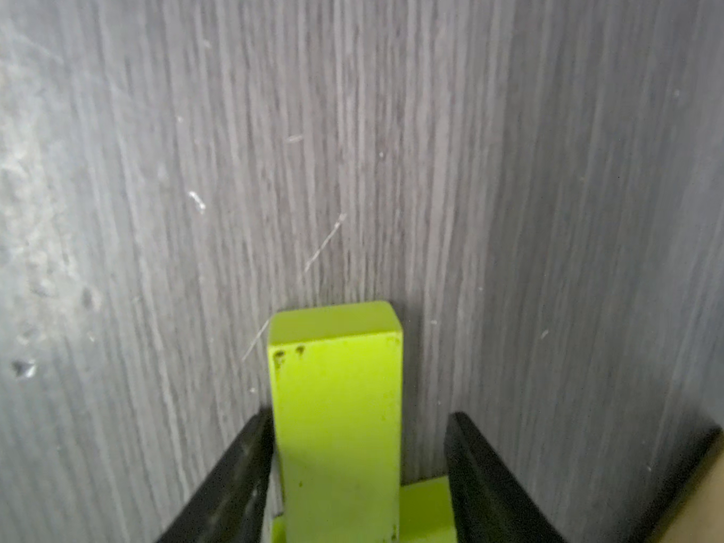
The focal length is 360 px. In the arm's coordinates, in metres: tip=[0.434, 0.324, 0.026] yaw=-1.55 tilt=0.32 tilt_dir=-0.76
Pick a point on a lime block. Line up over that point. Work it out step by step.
Lime block: at (337, 391)
Spot straight below the gripper: (368, 430)
Error right in the image ≈ -0.010 m
Error up in the image ≈ 0.022 m
Image right, in the arm's axes = (cos(yaw), sin(yaw)) = (cos(-1.55), sin(-1.55)) = (0.021, -1.000)
Image up, in the arm's axes = (-sin(yaw), cos(yaw)) = (1.000, 0.021)
Move = error right × image right + error up × image up = -0.010 × (0.021, -1.000) + 0.022 × (1.000, 0.021) = (0.022, 0.010) m
New position = tip + move = (0.434, 0.324) + (0.022, 0.010) = (0.456, 0.334) m
Length of the move = √(0.022² + 0.010²) = 0.024 m
Lined up before the move (within 0.02 m)? 0.024 ≥ 0.02, so no
